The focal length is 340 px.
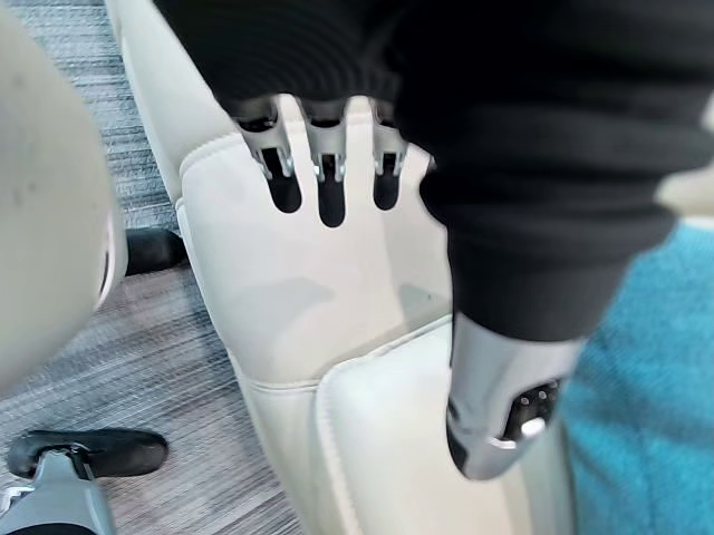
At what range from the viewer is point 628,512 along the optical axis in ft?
0.629

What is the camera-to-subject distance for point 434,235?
32.7cm

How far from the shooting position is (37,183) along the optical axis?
173mm

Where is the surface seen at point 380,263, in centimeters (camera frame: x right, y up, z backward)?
(1.3, 1.2, -29.8)

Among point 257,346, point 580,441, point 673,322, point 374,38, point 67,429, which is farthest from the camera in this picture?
point 67,429

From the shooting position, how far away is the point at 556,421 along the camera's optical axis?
0.792ft

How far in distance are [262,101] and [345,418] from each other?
0.231m

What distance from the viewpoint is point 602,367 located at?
0.655 ft

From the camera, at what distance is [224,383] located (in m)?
0.596

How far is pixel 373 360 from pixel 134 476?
49.8 centimetres

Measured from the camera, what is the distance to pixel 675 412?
169 mm

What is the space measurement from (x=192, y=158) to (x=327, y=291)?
16.3 centimetres

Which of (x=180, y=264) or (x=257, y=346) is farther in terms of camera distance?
(x=180, y=264)

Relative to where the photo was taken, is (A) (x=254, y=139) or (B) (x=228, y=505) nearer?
(A) (x=254, y=139)

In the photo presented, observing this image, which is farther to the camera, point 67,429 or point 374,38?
point 67,429

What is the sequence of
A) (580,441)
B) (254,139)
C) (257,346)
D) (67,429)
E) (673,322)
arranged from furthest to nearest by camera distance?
(67,429) → (257,346) → (580,441) → (673,322) → (254,139)

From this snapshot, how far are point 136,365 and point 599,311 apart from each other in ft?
2.089

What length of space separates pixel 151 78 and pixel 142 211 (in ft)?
1.125

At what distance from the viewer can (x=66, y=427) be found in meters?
0.490

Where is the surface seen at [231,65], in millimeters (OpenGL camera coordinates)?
(-27, 43, -69)

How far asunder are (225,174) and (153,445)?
1.574 feet

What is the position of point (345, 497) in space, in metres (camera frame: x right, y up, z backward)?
(-0.015, -0.162, -0.250)

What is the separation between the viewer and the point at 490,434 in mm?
82
